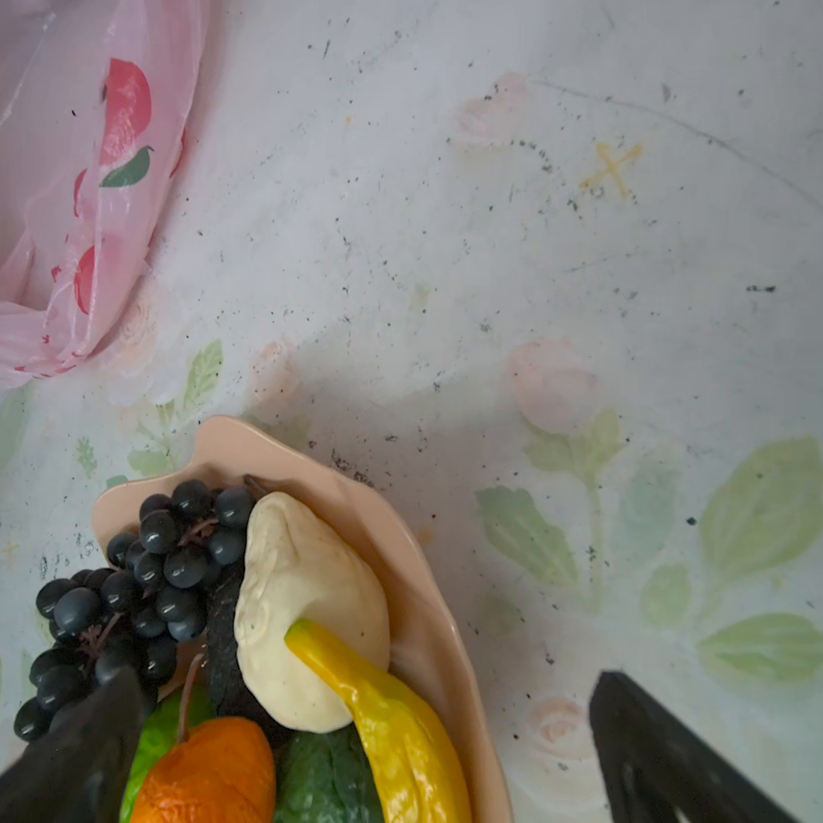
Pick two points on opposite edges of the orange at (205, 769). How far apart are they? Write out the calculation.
Real span ≈ 4.5 cm
Edges: (151, 769), (273, 769)
Span in the image = 273 − 151 = 122 px
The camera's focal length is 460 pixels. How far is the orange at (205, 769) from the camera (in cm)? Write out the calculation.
Depth = focal length × real span ÷ span in the image = 460 × 4.5 ÷ 122 = 17.0 cm
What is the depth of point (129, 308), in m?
0.36
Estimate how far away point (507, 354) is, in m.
0.21
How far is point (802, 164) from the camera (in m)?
0.17
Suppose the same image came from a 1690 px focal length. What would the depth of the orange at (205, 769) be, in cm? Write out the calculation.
Depth = focal length × real span ÷ span in the image = 1690 × 4.5 ÷ 122 = 62.3 cm
